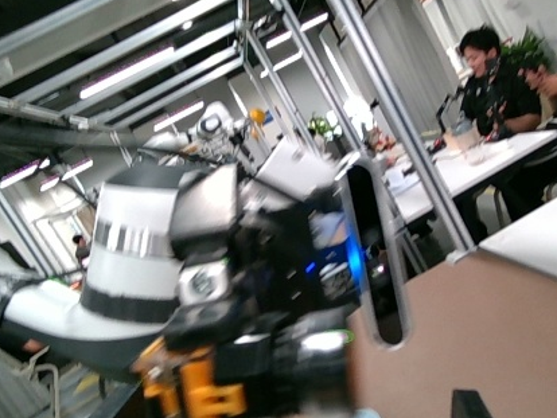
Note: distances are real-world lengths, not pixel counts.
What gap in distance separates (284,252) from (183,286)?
57 millimetres

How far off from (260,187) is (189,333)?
0.310 feet

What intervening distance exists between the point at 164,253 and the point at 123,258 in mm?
29

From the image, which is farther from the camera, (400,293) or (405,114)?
(405,114)

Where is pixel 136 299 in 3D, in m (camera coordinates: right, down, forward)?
(-0.088, 0.057, 0.338)

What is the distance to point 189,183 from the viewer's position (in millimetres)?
324

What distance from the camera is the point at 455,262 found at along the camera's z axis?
1.25 metres

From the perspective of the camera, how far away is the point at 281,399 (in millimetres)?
232

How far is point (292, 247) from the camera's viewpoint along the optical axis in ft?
0.96

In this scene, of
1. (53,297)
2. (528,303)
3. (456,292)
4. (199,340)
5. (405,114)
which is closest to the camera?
(199,340)

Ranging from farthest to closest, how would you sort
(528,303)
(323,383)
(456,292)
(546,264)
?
(456,292) > (546,264) > (528,303) > (323,383)

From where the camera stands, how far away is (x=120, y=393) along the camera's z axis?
5.78 inches

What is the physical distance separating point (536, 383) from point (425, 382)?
0.20m

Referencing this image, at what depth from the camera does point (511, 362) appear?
0.76 m

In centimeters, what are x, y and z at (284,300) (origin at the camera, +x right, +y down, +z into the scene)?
(0.4, 5.1, 29.0)

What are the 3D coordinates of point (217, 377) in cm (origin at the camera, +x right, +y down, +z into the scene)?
(-2.7, 7.6, 24.0)

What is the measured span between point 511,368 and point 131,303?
0.63 m

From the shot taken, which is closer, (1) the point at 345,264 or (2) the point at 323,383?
(2) the point at 323,383

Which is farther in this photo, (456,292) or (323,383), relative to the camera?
(456,292)

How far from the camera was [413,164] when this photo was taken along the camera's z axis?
1.27m

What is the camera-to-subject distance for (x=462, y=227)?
49.70 inches

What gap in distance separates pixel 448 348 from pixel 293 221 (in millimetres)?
717

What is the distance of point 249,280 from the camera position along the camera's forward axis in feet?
0.91
